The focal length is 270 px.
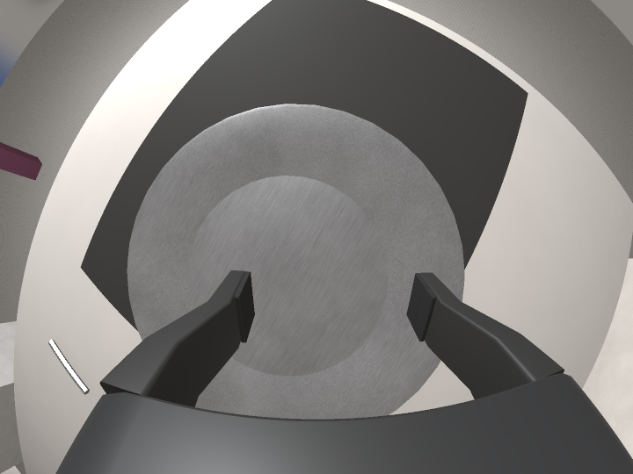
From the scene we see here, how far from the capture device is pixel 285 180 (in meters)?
0.185

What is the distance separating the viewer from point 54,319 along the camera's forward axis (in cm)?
18.9

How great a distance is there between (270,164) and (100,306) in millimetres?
205

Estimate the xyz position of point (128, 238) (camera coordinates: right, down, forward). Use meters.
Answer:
(-0.161, 0.001, 0.191)

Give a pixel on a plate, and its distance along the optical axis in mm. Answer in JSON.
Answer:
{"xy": [307, 256], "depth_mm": 180}

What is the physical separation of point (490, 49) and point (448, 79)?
4.481 ft

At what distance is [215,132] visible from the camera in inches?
7.08

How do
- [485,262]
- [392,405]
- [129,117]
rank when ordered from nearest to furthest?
[392,405] < [485,262] < [129,117]

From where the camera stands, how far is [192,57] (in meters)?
0.206

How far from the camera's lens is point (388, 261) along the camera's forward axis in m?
0.177

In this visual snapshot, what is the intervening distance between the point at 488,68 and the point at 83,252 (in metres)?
0.444

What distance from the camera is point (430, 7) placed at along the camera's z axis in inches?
38.46

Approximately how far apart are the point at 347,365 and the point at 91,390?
0.272m

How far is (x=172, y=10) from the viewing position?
1.048 meters

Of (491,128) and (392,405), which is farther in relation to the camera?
(491,128)

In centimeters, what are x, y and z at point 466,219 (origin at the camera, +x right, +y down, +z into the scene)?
(11.4, -1.3, 18.2)

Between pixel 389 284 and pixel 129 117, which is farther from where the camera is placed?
pixel 129 117

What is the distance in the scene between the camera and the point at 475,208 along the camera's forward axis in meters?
0.182
